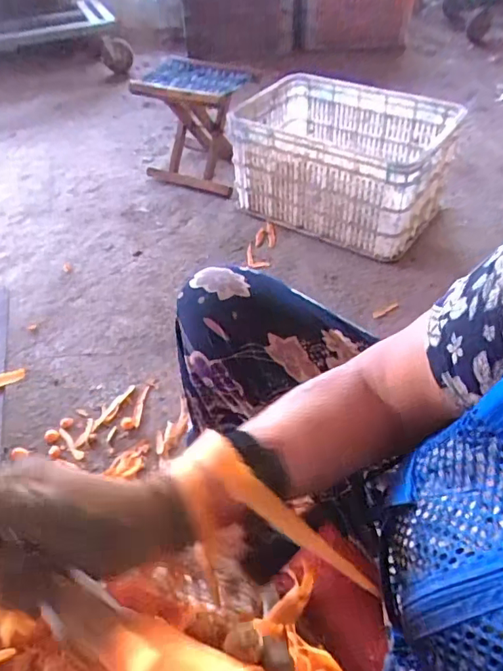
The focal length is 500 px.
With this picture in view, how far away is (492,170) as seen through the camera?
4.705 ft

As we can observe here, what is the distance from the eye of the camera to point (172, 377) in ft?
3.354

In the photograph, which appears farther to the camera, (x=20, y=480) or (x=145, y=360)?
(x=145, y=360)

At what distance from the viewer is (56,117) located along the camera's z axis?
185.9 cm

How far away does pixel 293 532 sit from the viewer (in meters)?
0.338

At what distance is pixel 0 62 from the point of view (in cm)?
202.6

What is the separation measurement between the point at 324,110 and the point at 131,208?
1.963 feet

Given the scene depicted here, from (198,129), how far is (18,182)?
0.558 metres

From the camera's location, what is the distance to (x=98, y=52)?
203.8 cm

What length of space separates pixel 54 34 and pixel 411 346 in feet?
6.754

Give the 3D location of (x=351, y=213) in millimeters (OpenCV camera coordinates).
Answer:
(235, -286, 1175)

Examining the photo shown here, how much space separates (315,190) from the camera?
1217 millimetres

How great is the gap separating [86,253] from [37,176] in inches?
16.41

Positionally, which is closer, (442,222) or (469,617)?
(469,617)

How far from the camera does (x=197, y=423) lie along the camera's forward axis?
627mm

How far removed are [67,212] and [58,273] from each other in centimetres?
25.7

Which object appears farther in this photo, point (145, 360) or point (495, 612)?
point (145, 360)

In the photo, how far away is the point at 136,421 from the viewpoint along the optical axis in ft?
3.122

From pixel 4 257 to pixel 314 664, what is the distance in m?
1.144

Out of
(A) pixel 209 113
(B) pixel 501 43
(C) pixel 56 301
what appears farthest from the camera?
(B) pixel 501 43

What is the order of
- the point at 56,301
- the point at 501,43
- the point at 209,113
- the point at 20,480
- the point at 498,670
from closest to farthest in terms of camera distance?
1. the point at 498,670
2. the point at 20,480
3. the point at 56,301
4. the point at 209,113
5. the point at 501,43

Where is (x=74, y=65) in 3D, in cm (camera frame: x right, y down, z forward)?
(-72.1, -109.8, 204.0)

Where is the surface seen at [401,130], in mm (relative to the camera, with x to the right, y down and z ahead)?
(381, -519, 1271)
